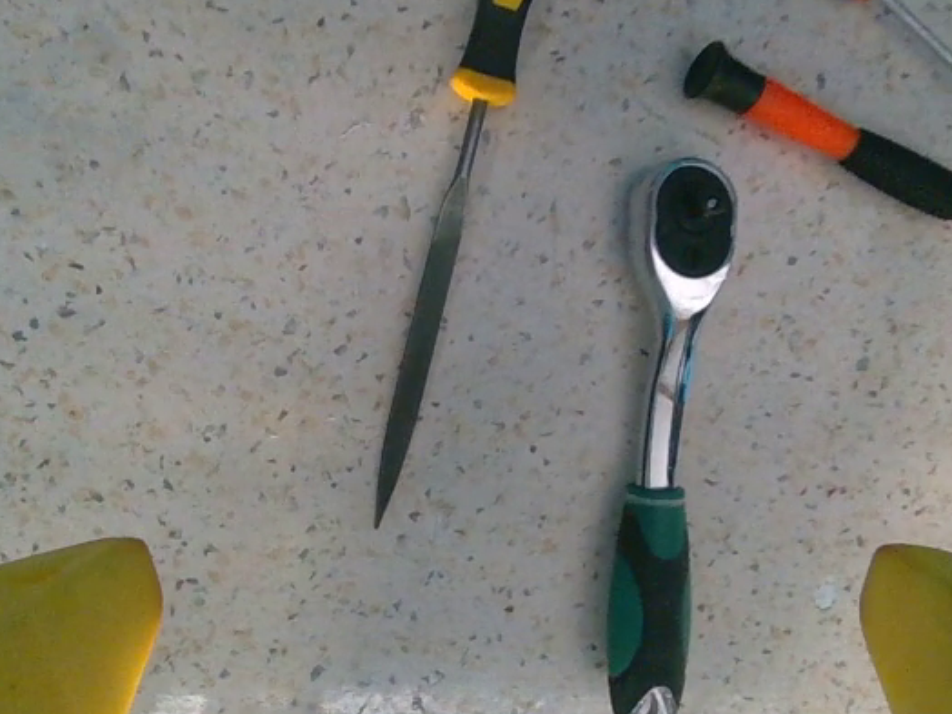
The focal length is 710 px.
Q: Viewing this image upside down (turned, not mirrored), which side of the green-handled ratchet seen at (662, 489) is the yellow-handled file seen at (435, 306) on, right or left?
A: right
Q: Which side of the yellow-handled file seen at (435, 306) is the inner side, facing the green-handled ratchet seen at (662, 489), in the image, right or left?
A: right
